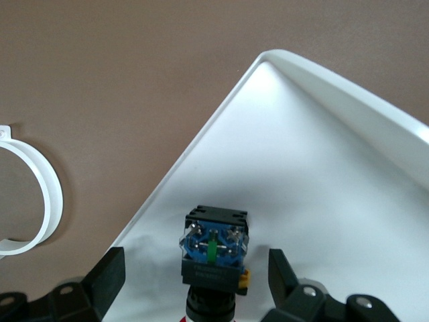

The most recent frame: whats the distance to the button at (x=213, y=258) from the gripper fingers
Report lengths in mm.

26mm

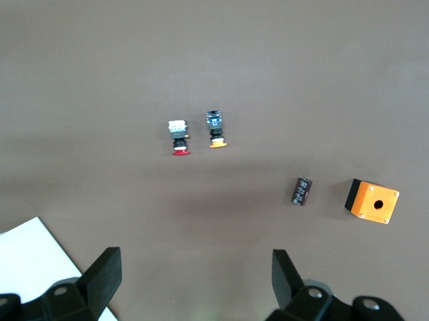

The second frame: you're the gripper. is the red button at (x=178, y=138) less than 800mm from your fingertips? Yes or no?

Yes

